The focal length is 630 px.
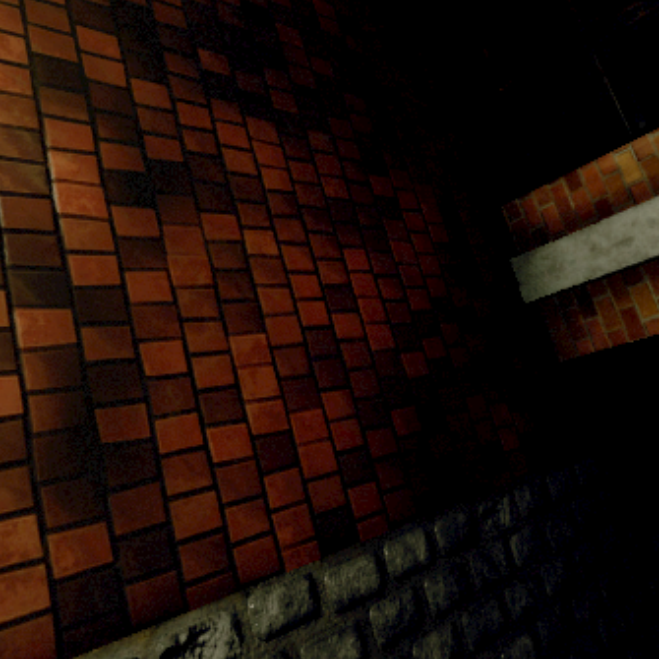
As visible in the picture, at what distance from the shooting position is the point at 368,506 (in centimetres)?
256

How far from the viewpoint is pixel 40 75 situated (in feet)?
6.78

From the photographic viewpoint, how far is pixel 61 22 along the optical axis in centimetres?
220

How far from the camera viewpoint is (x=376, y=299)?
303cm

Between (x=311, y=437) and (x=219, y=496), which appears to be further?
(x=311, y=437)

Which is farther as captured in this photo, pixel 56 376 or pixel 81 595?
pixel 56 376

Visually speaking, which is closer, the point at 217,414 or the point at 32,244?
the point at 32,244

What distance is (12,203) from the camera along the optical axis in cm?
185

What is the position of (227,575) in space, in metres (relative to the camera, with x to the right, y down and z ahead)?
(-0.34, 0.77, 2.01)

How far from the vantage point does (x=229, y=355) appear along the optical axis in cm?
229

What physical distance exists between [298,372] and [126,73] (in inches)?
54.1

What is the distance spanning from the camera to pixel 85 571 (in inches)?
66.8

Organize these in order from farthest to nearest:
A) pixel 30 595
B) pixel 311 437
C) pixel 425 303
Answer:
1. pixel 425 303
2. pixel 311 437
3. pixel 30 595

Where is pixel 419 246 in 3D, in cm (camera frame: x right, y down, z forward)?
(46, -45, 346)

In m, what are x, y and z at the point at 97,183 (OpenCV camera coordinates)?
(-0.83, -0.52, 2.10)

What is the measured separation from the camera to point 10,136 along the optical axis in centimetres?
191

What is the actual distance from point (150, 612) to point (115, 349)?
0.78 metres

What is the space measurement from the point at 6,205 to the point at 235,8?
1.76 metres

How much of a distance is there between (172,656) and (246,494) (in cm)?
55

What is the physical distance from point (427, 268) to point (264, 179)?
111 cm

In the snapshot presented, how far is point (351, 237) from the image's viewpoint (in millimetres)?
3060

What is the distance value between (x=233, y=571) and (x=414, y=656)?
0.85m

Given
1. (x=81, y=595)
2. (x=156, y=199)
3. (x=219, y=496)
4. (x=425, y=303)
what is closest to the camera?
(x=81, y=595)
